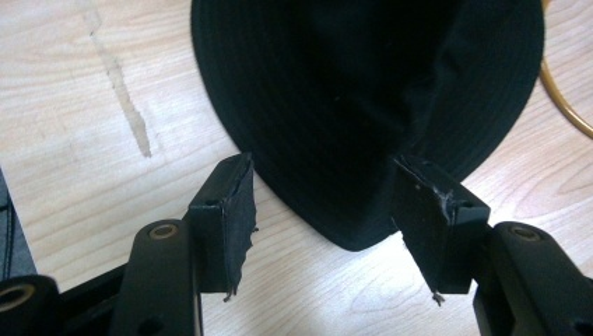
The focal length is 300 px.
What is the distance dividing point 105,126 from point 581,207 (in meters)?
0.328

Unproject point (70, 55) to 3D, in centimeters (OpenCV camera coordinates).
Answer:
(-14.9, -7.4, 19.9)

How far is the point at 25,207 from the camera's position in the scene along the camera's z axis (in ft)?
0.587

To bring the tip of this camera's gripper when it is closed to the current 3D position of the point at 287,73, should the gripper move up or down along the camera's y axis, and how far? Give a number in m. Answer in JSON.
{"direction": "up", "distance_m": 0.065}

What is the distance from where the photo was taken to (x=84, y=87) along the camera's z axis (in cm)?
19.6

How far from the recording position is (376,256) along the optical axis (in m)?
0.192

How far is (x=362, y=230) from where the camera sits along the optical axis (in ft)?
0.579

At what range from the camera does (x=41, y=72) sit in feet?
0.643

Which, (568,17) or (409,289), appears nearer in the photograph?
(409,289)

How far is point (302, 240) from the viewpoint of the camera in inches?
7.49

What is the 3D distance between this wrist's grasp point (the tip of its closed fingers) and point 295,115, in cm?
8.3

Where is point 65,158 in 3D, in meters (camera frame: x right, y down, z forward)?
(-0.143, -0.005, 0.186)

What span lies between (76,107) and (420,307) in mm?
253

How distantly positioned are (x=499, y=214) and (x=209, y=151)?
201 mm

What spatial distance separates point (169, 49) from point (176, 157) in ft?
0.249

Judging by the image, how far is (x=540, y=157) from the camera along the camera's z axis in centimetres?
21.4

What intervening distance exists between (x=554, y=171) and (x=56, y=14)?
36.4 centimetres

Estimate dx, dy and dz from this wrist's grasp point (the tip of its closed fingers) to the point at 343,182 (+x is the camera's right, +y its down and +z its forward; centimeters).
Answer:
(1.8, 0.2, 6.8)

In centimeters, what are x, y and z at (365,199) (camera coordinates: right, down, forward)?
(4.1, 1.9, 17.8)

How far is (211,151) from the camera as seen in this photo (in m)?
0.195

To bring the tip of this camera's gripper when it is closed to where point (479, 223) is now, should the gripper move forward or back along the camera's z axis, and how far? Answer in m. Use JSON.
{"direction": "back", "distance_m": 0.040}

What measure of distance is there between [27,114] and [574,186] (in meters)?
0.372

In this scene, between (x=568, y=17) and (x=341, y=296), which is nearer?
(x=341, y=296)

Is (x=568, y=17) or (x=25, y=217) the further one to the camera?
(x=568, y=17)

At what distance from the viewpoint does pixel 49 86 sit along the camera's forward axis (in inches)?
7.65
